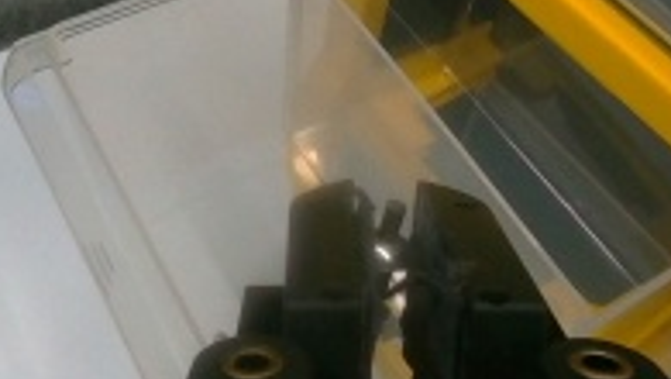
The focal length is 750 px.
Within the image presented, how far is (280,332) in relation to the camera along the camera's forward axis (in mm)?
86

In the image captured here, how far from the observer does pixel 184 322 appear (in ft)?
0.44

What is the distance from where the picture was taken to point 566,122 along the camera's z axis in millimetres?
279

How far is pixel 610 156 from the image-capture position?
0.27 metres

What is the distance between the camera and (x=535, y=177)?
11.58 inches

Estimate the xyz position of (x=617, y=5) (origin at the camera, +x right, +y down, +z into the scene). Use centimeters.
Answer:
(6.1, -4.0, 16.6)

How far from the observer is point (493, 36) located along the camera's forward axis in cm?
28.0

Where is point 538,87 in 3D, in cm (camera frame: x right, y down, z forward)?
(7.5, -3.8, 28.3)

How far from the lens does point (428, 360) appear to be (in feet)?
0.29

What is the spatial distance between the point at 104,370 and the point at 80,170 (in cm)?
20.4

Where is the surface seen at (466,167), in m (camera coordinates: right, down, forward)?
(0.029, -0.005, 0.170)

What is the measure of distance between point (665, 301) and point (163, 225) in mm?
256

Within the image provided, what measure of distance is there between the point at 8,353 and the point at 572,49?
0.904ft

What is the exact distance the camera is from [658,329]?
0.19m

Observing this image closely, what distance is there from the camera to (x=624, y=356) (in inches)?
2.92
